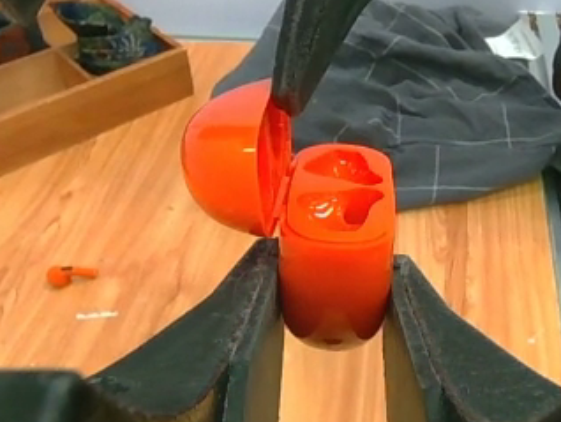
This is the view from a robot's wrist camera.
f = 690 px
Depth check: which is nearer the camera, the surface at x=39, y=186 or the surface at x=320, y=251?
the surface at x=320, y=251
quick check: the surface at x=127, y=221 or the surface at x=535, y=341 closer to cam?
the surface at x=535, y=341
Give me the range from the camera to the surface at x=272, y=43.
593 mm
